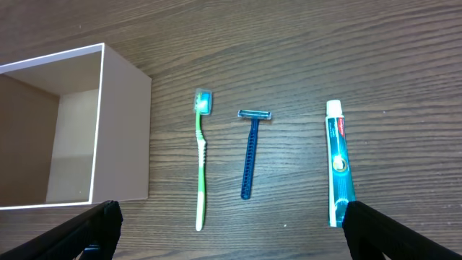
### Numbering the items starting from the image's left edge, which gets number 1, the blue razor at column 250, row 156 or the toothpaste tube at column 339, row 166?
The blue razor

### If the robot finishes with the blue razor at column 250, row 156 and moves on to the toothpaste tube at column 339, row 166, is its sideways motion in the image to the left or right?
Right

